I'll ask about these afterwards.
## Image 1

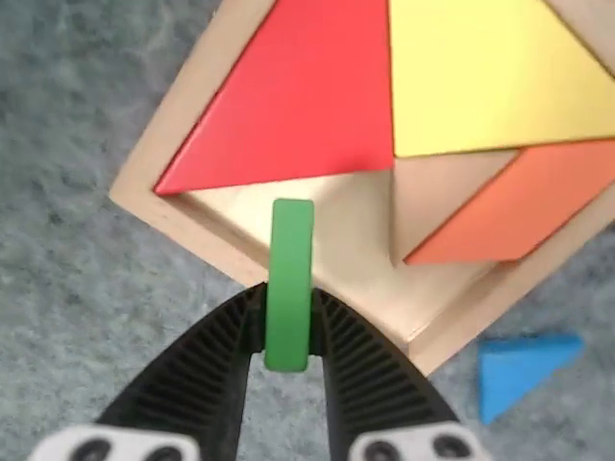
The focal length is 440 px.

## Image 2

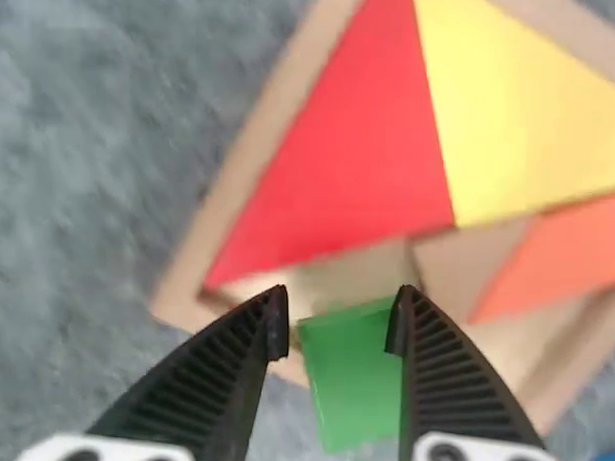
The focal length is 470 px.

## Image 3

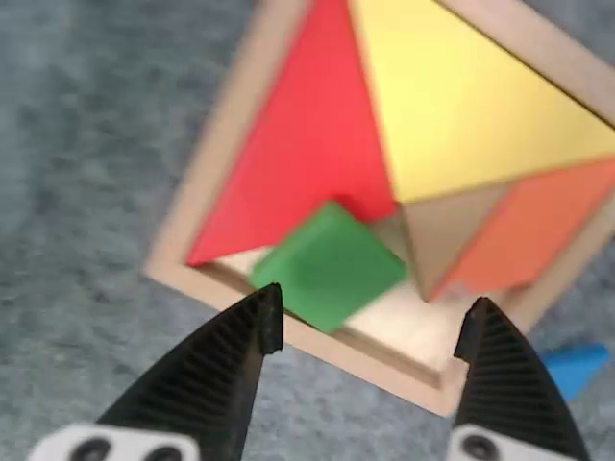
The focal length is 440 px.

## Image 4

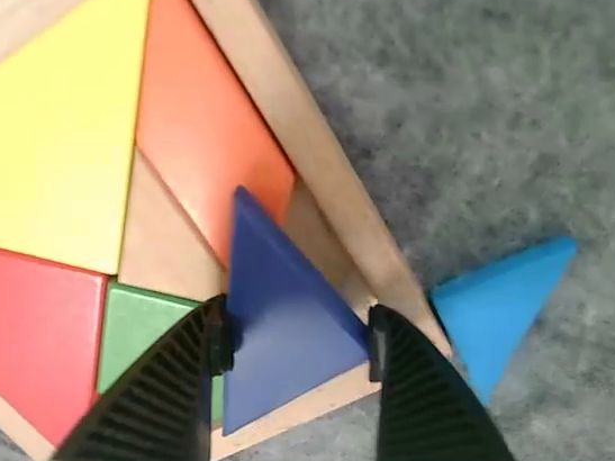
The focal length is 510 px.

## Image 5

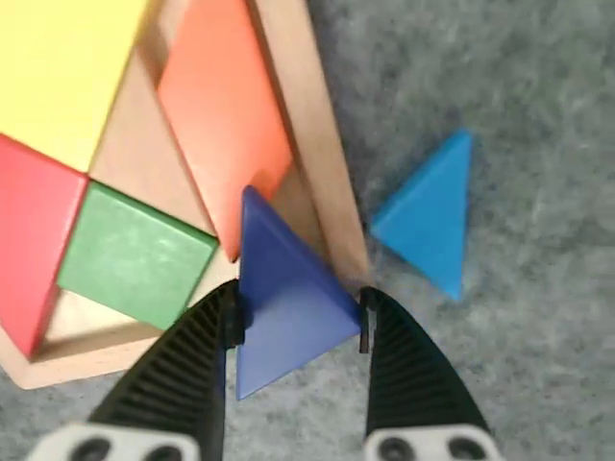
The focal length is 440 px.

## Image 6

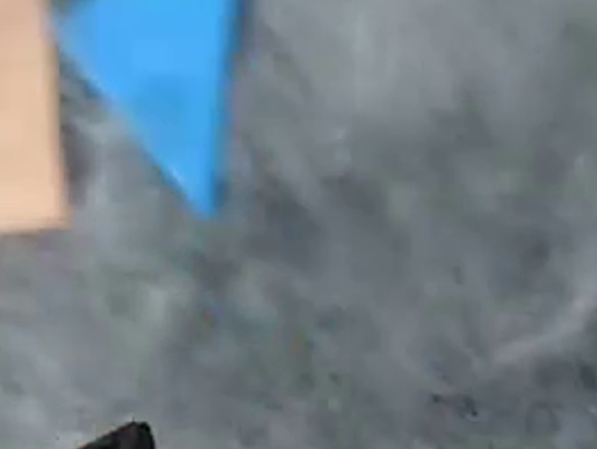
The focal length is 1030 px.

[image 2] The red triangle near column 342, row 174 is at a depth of 12.8 centimeters.
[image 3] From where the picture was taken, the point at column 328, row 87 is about 13.1 centimeters away.
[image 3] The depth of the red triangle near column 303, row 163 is 13.9 centimeters.
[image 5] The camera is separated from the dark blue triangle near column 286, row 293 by 11.3 centimeters.
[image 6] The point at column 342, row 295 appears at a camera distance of 15.6 centimeters.
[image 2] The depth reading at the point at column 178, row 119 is 12.7 centimeters.
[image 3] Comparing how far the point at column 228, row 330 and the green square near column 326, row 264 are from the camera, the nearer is the point at column 228, row 330.
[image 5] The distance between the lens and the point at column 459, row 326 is 14.1 centimeters.
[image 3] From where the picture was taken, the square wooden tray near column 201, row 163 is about 13.9 centimeters away.
